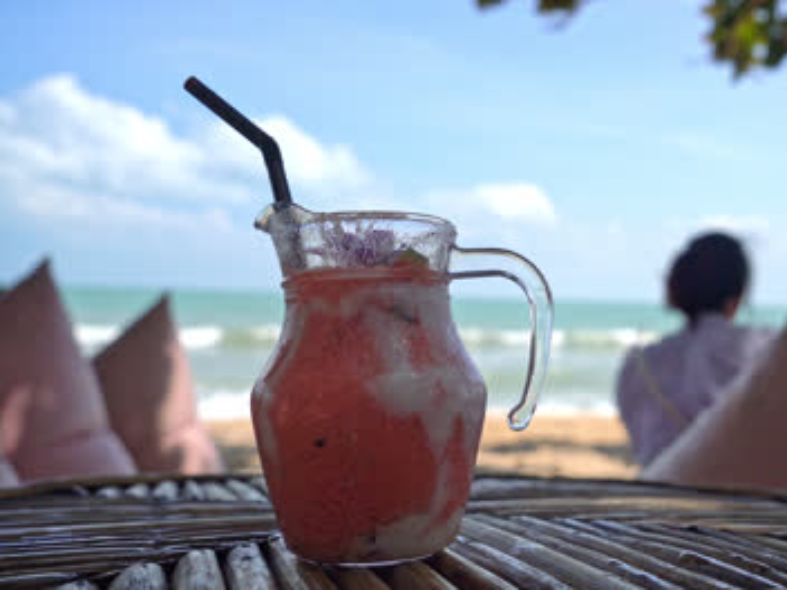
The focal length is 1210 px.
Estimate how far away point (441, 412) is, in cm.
49.8
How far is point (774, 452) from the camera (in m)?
0.718
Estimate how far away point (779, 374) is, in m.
0.729
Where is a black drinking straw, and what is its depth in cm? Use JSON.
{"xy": [249, 135], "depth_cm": 54.2}
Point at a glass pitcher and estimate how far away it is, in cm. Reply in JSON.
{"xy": [376, 383], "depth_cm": 49.4}
